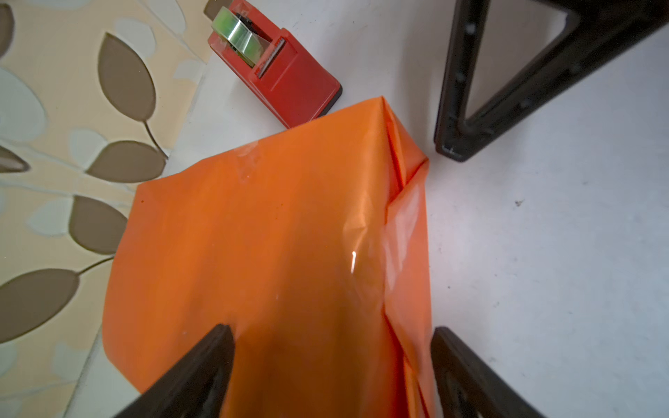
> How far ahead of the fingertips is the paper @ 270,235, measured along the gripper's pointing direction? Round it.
3 centimeters
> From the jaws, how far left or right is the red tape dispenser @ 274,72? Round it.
Left 4 centimeters
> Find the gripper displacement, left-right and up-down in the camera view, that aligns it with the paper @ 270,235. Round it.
Left 3 centimeters / up 3 centimeters
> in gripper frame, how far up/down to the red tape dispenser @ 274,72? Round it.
Up 9 centimeters
